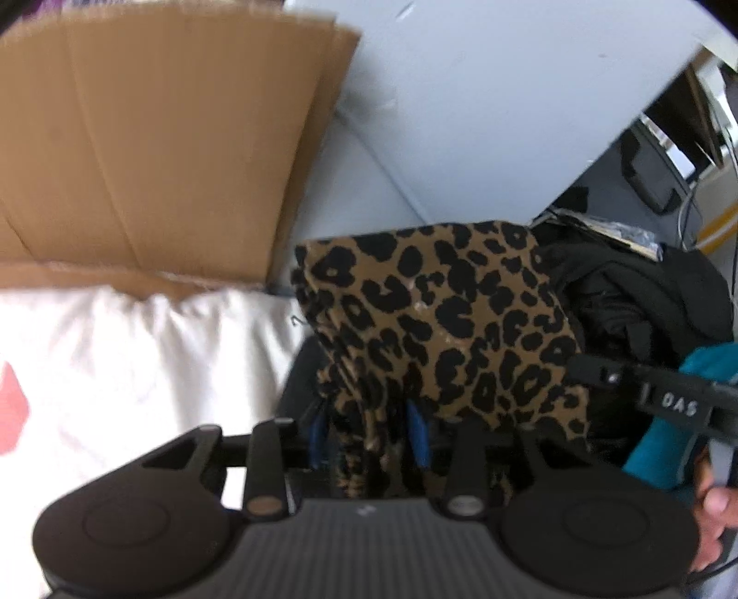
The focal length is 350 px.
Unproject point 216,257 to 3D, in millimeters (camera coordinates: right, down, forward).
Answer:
(-111, -54, 238)

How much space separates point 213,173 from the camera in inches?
6.63

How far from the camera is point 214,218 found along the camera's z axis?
0.203 meters

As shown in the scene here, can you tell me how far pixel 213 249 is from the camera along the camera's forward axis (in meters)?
0.230

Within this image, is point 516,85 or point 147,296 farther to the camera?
point 147,296

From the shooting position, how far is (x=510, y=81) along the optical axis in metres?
0.158

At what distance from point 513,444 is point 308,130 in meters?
0.165

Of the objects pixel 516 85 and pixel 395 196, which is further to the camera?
pixel 395 196

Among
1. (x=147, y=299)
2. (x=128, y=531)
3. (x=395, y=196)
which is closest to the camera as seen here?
(x=128, y=531)

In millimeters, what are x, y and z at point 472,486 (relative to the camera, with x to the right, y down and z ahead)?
(24, 34, 66)

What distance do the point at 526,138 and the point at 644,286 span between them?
183mm

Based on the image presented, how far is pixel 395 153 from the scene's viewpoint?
20.8 centimetres

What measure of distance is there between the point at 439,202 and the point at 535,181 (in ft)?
0.288

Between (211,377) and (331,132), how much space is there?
166mm

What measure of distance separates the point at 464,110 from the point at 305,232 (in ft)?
0.496

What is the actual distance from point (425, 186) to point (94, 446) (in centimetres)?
28.9

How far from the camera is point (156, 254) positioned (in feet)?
0.737

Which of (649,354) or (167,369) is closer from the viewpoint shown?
(167,369)

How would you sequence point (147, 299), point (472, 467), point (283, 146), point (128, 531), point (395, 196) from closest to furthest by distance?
point (128, 531) → point (472, 467) → point (283, 146) → point (147, 299) → point (395, 196)

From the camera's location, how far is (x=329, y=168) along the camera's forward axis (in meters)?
0.211

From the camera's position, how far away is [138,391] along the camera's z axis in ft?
0.564

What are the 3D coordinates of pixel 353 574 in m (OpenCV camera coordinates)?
(-0.002, 0.038, 0.043)

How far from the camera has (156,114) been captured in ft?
0.399
